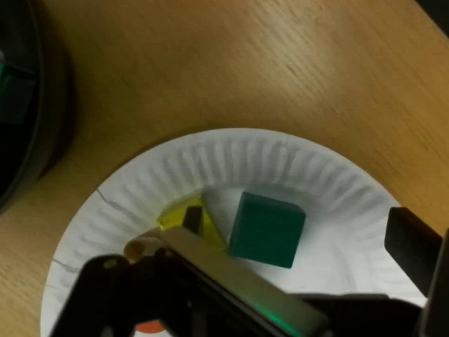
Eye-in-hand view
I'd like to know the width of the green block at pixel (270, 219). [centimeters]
3.6 cm.
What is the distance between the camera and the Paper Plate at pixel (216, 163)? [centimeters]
19.9 cm.
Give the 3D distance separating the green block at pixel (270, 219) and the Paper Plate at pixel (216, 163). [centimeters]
4.5 cm.
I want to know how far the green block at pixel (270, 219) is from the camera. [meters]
0.182 m.
